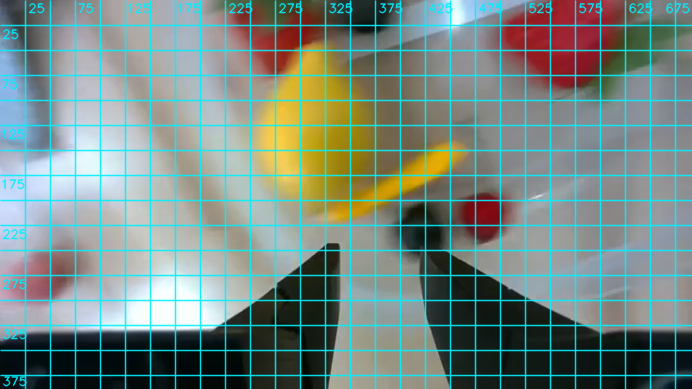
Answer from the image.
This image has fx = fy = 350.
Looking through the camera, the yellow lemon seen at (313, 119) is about 147 millimetres away.
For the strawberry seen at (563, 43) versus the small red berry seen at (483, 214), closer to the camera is the strawberry.
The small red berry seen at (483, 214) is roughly 25 millimetres across.
